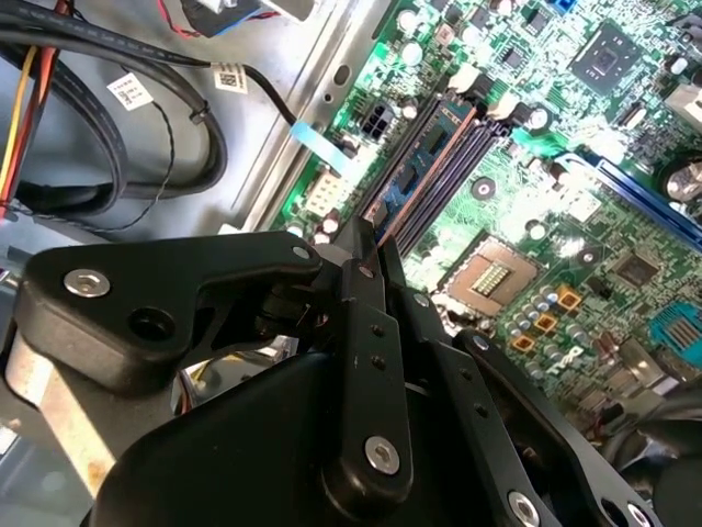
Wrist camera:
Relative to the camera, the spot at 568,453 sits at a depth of 9.0 cm.
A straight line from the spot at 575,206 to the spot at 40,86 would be 23.5 cm long.
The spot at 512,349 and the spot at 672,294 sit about 9.5 cm from each other.
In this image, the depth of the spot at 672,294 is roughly 24.8 cm.
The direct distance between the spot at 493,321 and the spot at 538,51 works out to 14.2 cm.
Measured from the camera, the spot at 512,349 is 26.7 cm away.
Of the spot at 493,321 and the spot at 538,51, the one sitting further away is the spot at 493,321.
